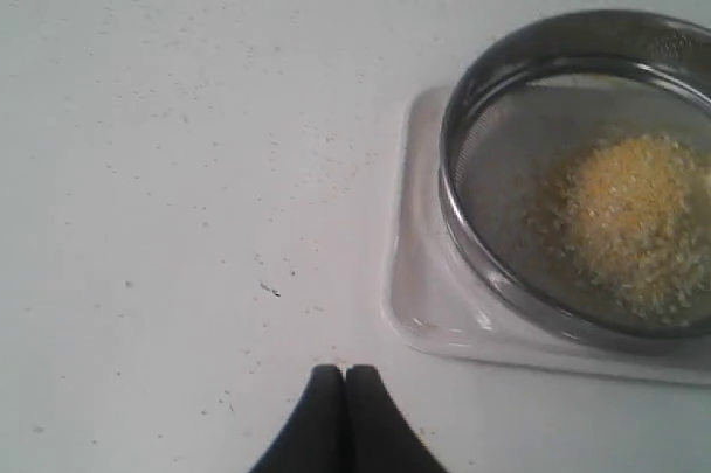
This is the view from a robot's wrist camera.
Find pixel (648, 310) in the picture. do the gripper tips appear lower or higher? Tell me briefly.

In the picture, the gripper tips appear lower than pixel (648, 310).

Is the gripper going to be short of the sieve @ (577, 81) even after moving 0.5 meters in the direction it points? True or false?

false

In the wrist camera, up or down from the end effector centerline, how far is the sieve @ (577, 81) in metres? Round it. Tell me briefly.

Nudge it 0.04 meters up.

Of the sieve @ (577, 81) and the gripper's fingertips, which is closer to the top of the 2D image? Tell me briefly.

The sieve @ (577, 81) is closer to the top edge than the gripper's fingertips.

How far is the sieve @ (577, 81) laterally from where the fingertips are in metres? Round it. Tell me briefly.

Around 0.16 meters to the right.

